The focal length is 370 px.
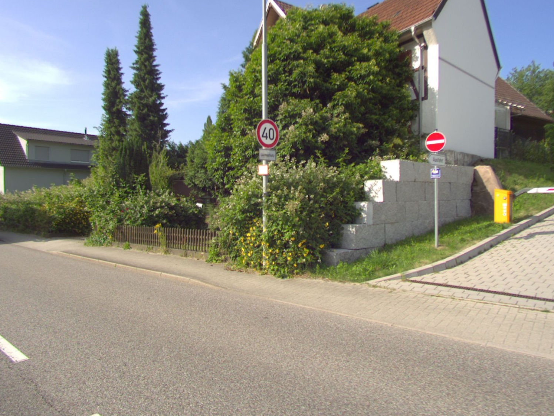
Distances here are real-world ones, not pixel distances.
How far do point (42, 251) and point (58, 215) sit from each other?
14.6 feet

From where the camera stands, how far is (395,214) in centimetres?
907

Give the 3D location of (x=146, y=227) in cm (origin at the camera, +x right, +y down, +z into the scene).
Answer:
(-470, 70, 1301)

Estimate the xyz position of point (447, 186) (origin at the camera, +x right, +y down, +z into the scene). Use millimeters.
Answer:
(4902, -615, 11098)

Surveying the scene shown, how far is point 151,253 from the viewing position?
1065cm

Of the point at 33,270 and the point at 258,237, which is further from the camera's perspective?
the point at 33,270

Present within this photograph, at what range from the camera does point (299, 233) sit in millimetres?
7409

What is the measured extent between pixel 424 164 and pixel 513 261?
3.53 metres

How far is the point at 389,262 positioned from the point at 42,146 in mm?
36385

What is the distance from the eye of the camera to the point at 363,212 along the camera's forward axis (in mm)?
8603

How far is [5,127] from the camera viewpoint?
113ft

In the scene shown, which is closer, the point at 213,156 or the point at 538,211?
the point at 538,211

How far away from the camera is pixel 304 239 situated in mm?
7431

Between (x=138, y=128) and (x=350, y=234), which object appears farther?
(x=138, y=128)

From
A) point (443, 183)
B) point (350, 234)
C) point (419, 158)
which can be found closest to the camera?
point (350, 234)

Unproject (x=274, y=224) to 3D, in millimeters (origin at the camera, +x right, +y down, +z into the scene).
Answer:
(-50, 317, 7562)

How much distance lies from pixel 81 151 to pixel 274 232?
35757 millimetres

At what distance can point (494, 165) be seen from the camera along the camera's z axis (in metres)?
14.4

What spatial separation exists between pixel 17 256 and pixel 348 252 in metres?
10.7

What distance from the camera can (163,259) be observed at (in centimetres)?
971

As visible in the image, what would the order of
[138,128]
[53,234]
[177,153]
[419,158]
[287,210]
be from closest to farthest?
[287,210], [419,158], [53,234], [138,128], [177,153]

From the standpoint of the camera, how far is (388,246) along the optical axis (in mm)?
8647

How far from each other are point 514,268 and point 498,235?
2.16 meters
